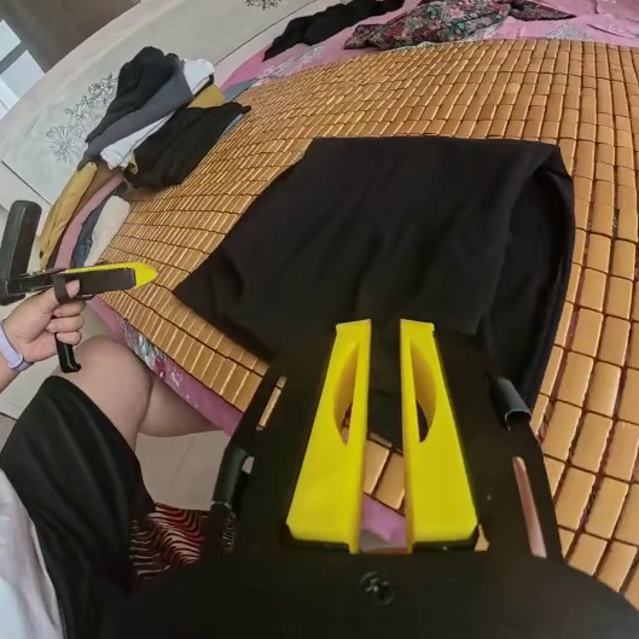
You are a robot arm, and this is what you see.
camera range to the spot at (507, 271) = 25 centimeters
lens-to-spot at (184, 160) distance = 76 centimeters
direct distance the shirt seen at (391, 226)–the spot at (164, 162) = 68 centimeters
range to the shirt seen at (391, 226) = 34 centimeters
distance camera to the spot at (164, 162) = 75 centimeters
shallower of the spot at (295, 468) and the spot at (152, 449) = The spot at (295, 468)
